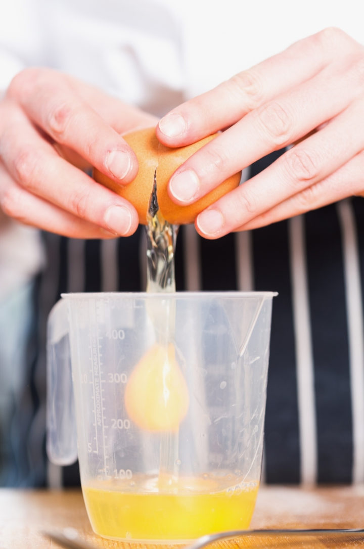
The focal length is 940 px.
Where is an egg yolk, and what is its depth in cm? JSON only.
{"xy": [157, 391], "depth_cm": 38.5}
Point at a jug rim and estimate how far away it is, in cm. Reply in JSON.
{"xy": [167, 294], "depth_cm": 37.5}
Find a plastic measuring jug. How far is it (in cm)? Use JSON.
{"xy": [161, 408], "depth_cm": 38.4}
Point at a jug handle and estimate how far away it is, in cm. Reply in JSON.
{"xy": [59, 390], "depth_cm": 44.3}
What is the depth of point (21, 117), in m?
0.474
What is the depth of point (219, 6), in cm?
56.0
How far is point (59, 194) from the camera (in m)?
0.437
